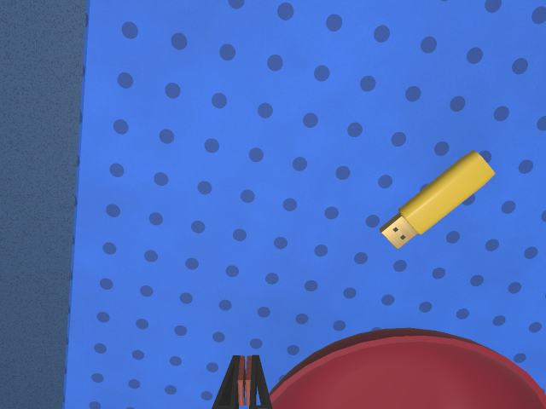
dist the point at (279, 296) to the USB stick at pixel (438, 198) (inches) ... 3
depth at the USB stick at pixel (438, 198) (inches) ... 7
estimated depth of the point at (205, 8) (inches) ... 7
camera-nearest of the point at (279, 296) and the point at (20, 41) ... point at (279, 296)
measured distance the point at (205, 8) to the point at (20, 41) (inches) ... 40
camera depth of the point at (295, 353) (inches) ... 9
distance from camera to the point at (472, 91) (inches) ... 7
